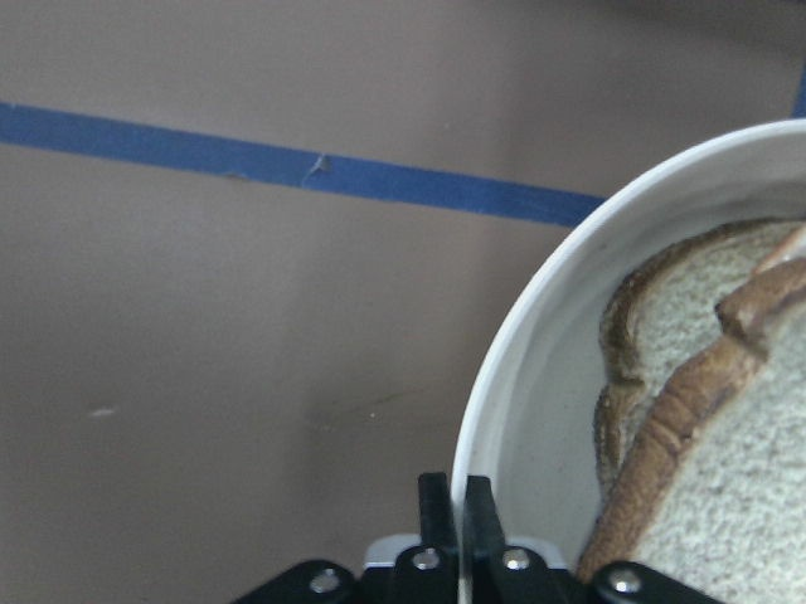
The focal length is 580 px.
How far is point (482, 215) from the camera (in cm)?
16.3
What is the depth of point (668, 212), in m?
0.15
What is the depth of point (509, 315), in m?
0.15
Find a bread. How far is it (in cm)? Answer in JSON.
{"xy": [659, 321], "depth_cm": 15.0}
